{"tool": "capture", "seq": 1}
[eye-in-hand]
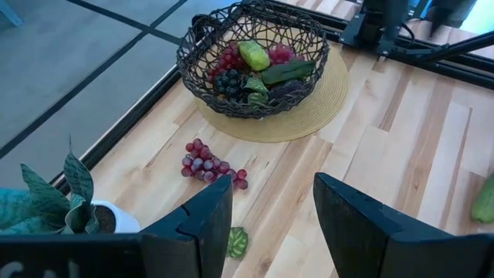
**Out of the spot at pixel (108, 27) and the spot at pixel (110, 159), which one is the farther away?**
The spot at pixel (108, 27) is further.

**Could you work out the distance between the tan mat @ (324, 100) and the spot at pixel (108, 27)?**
Looks like 2319 mm.

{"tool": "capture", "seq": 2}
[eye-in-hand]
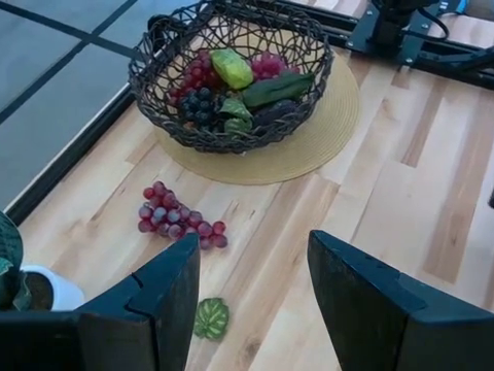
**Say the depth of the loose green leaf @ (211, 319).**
That's 407 mm.

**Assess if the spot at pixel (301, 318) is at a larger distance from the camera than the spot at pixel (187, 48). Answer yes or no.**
No

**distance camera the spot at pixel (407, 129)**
Roughly 562 mm.

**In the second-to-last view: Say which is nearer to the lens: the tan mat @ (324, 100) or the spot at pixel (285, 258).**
The spot at pixel (285, 258), it seems.

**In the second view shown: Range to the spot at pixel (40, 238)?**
It's 478 mm away.

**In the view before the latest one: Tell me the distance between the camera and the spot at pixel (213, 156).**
Roughly 476 mm.

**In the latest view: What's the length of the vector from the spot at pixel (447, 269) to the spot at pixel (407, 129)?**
They're about 231 mm apart.

